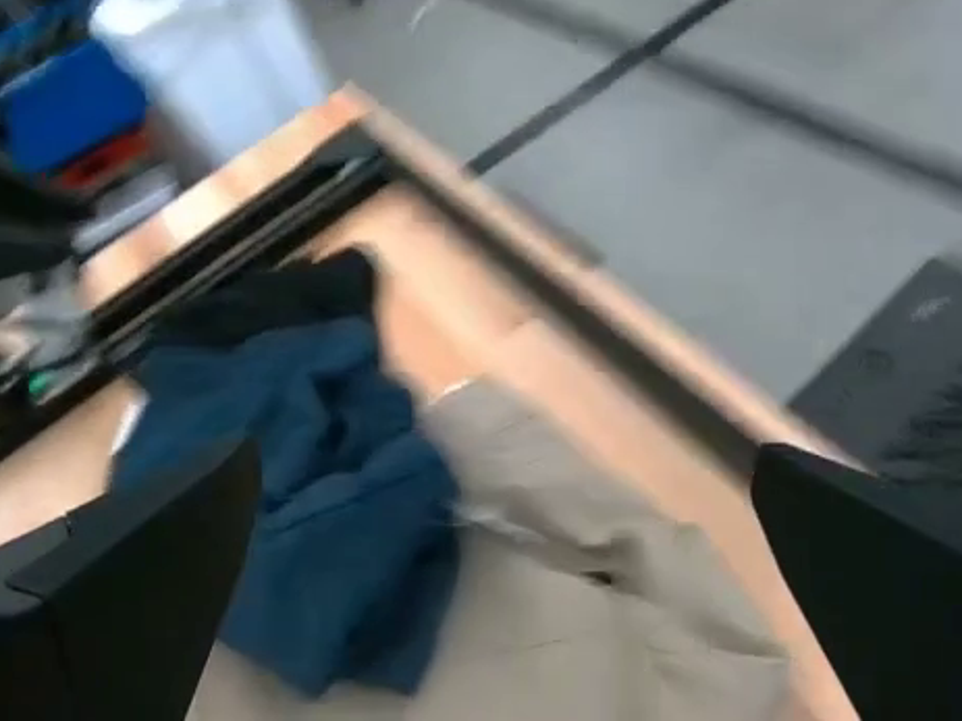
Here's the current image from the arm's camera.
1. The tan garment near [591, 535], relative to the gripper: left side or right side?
right
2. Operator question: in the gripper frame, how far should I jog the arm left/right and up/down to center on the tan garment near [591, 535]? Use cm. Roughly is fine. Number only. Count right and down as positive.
[6, 14]
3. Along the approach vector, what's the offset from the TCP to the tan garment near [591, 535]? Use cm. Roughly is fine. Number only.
17
